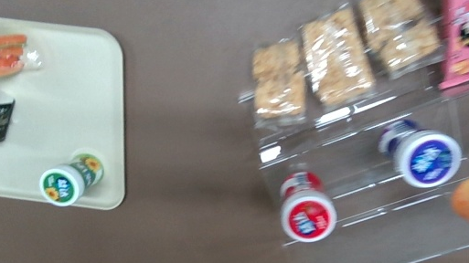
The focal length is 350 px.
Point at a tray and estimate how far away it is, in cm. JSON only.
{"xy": [60, 92], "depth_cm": 51.0}
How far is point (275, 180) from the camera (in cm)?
53.6
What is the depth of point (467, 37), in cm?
39.3
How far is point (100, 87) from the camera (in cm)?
50.3
